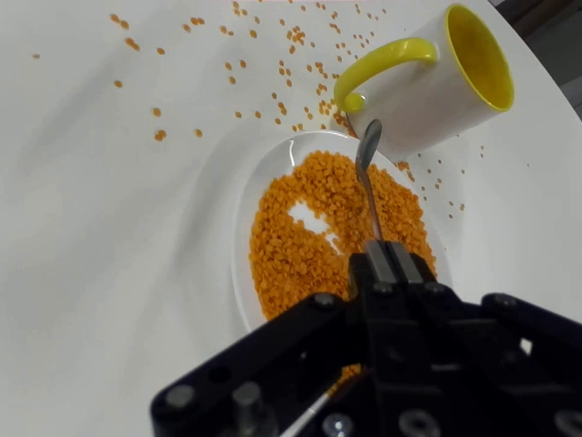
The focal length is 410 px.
nearer to lens (the yellow-handled mug at pixel (x=421, y=105) / the plate at pixel (x=240, y=260)): the plate
the yellow-handled mug at pixel (x=421, y=105) estimated length: 4.9 inches
measured depth of the metal spoon at pixel (x=368, y=145): 9.7 inches
